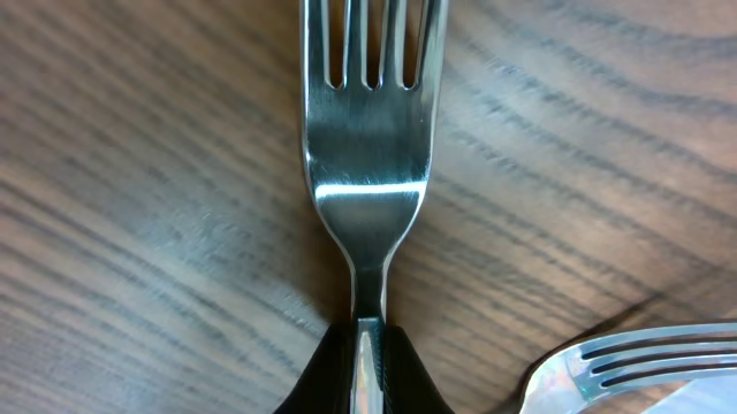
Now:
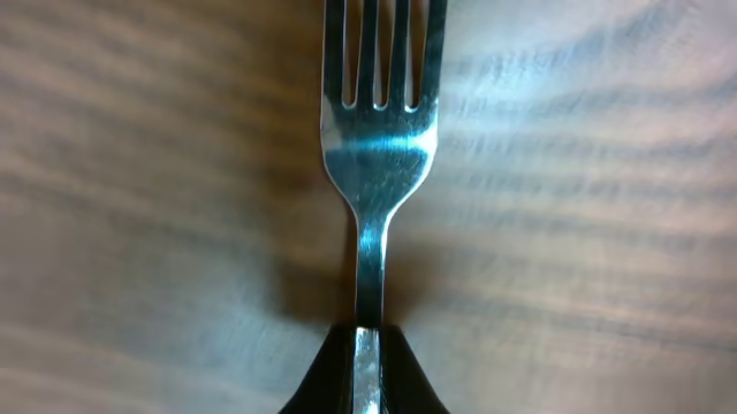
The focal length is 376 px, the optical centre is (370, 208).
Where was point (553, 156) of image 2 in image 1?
[641, 154]
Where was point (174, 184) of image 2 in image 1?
[244, 41]
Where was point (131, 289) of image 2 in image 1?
[143, 151]
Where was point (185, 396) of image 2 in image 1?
[162, 294]
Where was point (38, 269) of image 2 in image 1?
[26, 88]
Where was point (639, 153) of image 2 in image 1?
[714, 178]
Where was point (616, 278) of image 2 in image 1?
[639, 291]
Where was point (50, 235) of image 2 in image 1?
[58, 49]
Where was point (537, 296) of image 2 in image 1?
[565, 287]
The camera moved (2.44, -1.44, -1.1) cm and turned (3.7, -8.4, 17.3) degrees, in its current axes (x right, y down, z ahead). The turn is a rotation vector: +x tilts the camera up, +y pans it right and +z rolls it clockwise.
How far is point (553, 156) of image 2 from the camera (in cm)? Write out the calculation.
Same point in image 1: (641, 154)
Lens distortion: small
With the camera's turn undone = (641, 154) rotated by (-3.7, 8.4, -17.3) degrees = (700, 78)
Shift in x = 700 − 553 = 147 px
Pixels from centre = 700 − 370 = 330 px
Depth = (focal length × move right − pixels from centre × move ahead) ÷ shift = (376 × 2.44 − 330 × (-1.1)) ÷ 147 = (917.44 − (-363)) ÷ 147 = 1280.44 ÷ 147 = 8.7 cm
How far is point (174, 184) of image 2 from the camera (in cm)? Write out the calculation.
Same point in image 1: (244, 41)
Lens distortion: small
With the camera's turn undone = (244, 41) rotated by (-3.7, 8.4, -17.3) degrees = (267, 109)
Shift in x = 267 − 174 = 93 px
Pixels from centre = 267 − 370 = -103 px
Depth = (focal length × move right − pixels from centre × move ahead) ÷ shift = (376 × 2.44 − (-103) × (-1.1)) ÷ 93 = (917.44 − 113.3) ÷ 93 = 804.14 ÷ 93 = 8.6 cm
